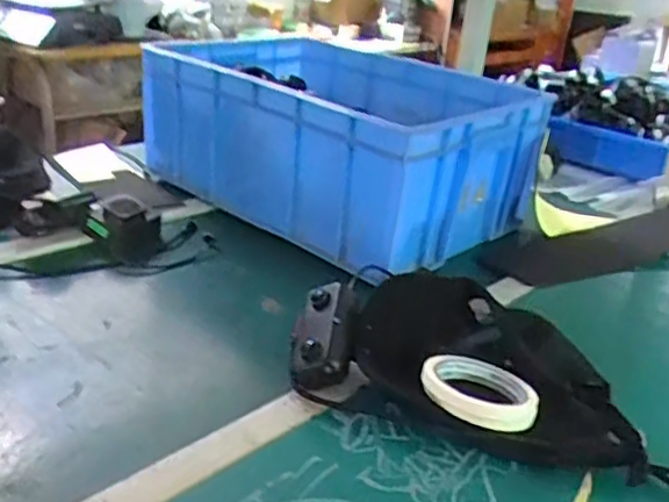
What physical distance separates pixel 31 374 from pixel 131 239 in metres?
0.258

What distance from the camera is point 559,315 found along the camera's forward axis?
86.6 centimetres

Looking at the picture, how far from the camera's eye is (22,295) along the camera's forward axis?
2.444ft

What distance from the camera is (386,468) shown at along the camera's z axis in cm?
53.9

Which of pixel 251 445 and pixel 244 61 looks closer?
pixel 251 445

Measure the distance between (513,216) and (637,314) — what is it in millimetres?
222

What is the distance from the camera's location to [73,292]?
777 mm

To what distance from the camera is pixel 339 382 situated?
0.603 metres

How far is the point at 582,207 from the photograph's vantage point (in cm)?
110.5

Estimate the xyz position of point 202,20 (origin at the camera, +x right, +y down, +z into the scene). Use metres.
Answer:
(-0.431, -0.755, 2.295)

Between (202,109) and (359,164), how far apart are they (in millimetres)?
272

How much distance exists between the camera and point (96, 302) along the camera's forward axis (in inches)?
29.66

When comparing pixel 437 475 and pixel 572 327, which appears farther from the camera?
pixel 572 327

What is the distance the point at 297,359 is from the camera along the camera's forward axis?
2.004ft

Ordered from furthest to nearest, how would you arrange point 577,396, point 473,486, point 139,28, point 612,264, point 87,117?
point 139,28
point 87,117
point 612,264
point 577,396
point 473,486

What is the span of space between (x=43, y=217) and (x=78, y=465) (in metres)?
0.378

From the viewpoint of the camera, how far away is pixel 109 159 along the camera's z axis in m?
1.155

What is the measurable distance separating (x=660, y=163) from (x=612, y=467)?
814mm

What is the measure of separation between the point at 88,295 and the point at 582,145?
3.009 ft

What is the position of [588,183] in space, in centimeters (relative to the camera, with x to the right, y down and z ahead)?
(43.6, -11.7, 120.5)

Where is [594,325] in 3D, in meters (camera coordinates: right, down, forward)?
(0.321, 0.093, 0.867)

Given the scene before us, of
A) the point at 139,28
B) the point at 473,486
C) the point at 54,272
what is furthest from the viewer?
the point at 139,28

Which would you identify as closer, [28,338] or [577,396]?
[577,396]
